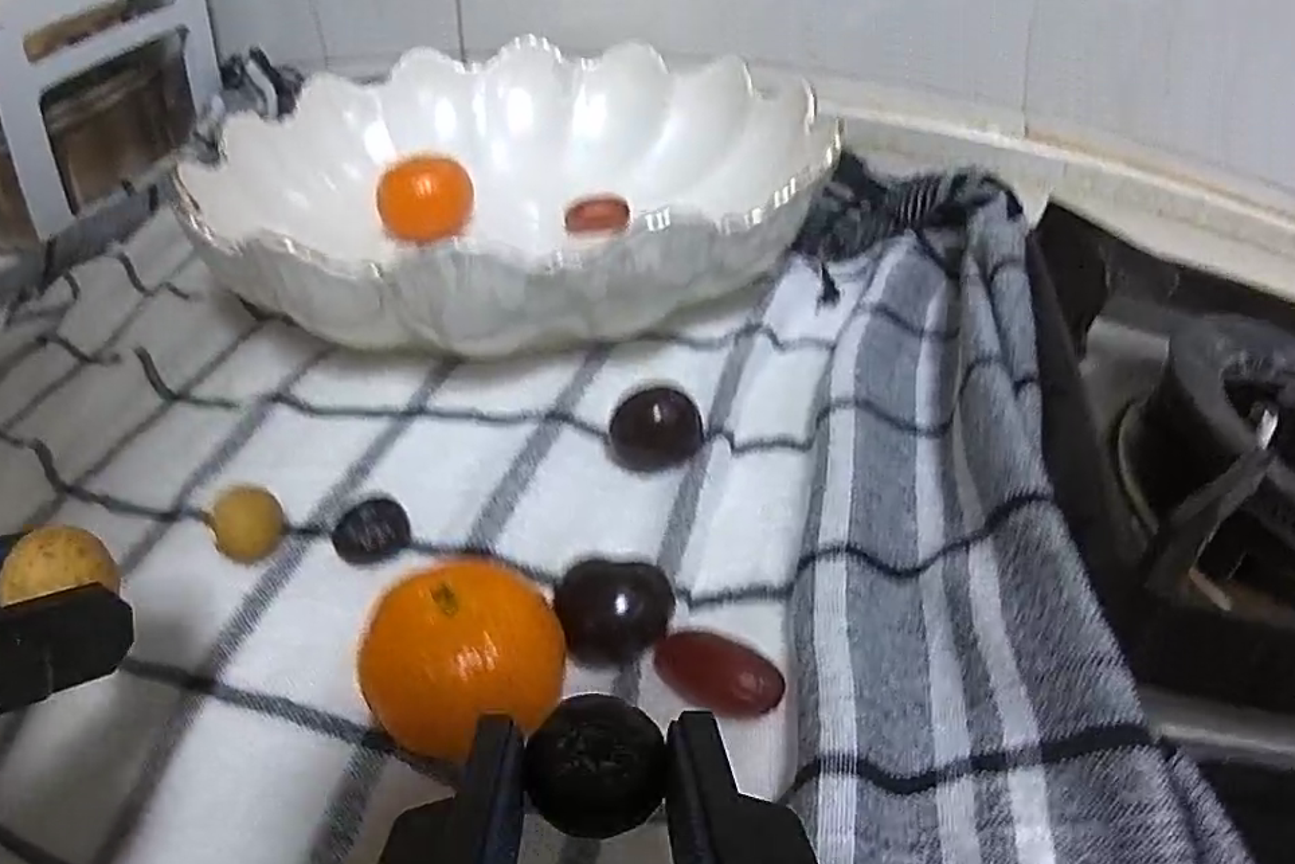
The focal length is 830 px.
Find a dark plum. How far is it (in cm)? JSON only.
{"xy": [613, 608], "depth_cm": 19.0}
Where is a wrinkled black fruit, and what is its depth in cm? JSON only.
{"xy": [593, 766], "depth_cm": 11.5}
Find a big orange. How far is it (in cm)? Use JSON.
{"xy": [462, 659], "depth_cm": 16.6}
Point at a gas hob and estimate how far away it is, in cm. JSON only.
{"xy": [1294, 477], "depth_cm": 16.9}
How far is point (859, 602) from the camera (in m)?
0.194
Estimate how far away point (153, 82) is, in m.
0.440
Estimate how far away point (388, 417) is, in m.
0.278
